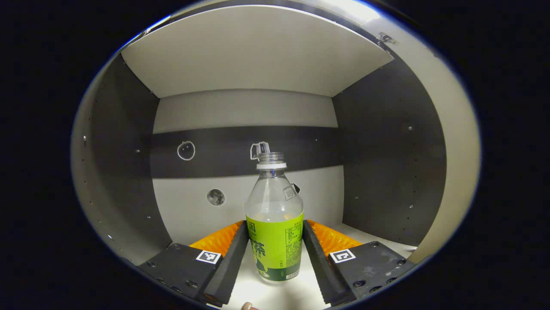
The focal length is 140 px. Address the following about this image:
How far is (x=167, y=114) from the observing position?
25.5 centimetres

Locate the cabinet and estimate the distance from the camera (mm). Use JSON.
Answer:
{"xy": [386, 142], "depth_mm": 211}

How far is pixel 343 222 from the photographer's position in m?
0.345

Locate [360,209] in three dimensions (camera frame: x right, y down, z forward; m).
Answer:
(0.227, 0.157, 0.286)

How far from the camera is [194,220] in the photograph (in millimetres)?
255

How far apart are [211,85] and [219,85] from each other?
21 millimetres

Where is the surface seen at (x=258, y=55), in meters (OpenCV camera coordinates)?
(-0.030, -0.211, 0.183)

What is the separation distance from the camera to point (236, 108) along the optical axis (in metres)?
0.299

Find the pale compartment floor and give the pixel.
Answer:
(275, 292)

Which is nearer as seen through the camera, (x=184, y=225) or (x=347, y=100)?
(x=184, y=225)

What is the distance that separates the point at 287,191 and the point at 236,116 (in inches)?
9.63

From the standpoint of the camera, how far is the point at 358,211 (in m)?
0.293

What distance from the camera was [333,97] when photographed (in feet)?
1.185

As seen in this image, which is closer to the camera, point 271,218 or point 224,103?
point 271,218

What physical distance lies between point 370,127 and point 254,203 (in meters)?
0.299

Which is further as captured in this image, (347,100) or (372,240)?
(347,100)

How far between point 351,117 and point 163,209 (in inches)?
21.85

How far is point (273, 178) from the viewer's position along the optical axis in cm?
12.9

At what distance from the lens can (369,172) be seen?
26.6 centimetres

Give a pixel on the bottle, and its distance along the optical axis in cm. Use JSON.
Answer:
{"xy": [274, 228], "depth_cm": 10.8}
